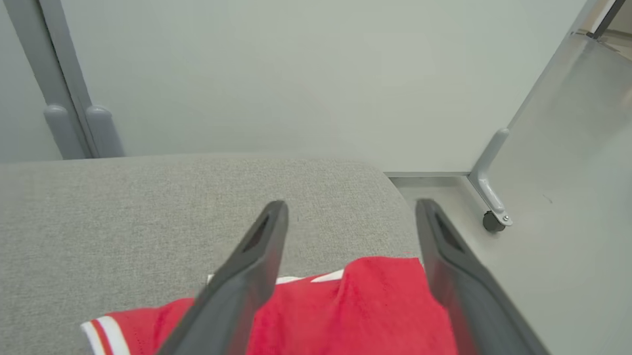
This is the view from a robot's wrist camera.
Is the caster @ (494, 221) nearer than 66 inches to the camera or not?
Yes.

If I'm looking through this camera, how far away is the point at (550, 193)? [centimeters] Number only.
115.8

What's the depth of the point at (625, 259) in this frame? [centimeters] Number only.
96.0

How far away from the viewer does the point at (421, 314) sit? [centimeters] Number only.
20.8

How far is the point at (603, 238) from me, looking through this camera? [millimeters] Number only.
1017

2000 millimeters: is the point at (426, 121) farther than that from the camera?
No.

